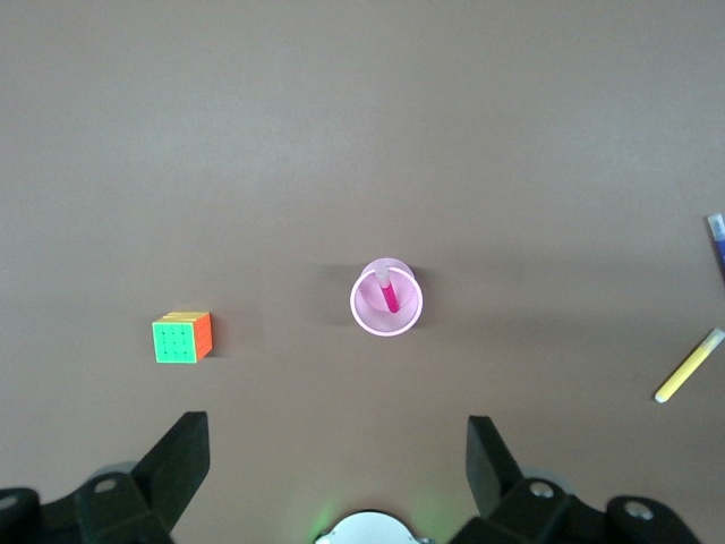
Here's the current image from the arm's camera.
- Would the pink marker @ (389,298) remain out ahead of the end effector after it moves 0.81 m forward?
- No.
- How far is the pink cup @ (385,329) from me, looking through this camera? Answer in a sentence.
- Looking through the camera, the pink cup @ (385,329) is about 0.568 m away.
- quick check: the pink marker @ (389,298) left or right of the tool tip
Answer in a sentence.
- Relative to my fingers, the pink marker @ (389,298) is on my right.
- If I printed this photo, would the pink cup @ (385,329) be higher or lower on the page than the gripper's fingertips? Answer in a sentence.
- The pink cup @ (385,329) is higher in the photo.
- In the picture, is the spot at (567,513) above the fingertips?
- No.
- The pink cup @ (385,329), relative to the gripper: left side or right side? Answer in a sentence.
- Aligning the TCP with the pink cup @ (385,329) requires a shift to the right.
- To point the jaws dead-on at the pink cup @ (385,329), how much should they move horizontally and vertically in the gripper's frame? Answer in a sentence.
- Aligning the claw with the pink cup @ (385,329) in the end effector's frame takes 0.035 m right and 0.041 m down.
